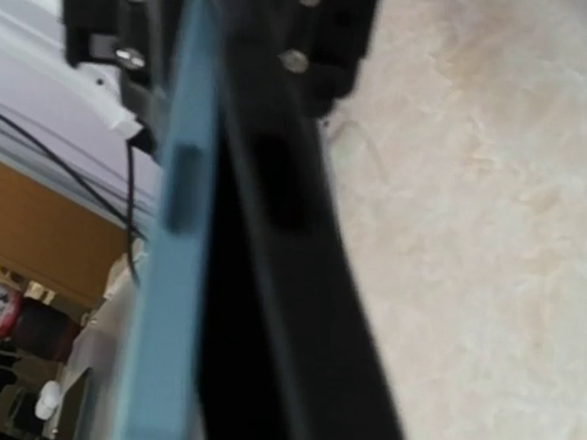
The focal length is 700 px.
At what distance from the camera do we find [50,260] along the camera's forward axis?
5.397 feet

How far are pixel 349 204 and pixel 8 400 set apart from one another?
3.554m

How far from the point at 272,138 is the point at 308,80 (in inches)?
5.21

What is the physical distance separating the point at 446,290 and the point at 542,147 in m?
0.093

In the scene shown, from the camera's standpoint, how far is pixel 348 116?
0.596 meters

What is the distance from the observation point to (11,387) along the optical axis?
3.472 meters

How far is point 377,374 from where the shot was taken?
0.067 meters

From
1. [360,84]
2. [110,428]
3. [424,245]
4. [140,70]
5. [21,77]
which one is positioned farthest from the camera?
[21,77]

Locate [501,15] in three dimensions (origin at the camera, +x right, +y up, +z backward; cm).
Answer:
(14.4, 14.1, -46.9)

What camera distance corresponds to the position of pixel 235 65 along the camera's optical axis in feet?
0.332

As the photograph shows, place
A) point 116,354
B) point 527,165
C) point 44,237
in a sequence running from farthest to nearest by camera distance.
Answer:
point 44,237 → point 116,354 → point 527,165

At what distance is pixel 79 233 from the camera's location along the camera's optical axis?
1.676 meters

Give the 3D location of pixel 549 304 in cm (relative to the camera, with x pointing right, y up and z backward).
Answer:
(11.7, -3.8, -31.0)

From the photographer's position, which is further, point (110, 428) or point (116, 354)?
point (116, 354)

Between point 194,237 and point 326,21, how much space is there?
154 mm

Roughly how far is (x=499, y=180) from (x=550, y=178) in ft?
0.125

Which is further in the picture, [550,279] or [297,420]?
[550,279]

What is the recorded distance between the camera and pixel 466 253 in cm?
37.6

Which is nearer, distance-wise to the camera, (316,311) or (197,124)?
(316,311)

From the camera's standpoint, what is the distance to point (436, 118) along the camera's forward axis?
0.474m

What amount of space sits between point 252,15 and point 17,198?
1650mm

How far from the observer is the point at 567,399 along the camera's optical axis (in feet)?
0.904

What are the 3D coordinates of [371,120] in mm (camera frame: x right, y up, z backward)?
(62, 79, -553)
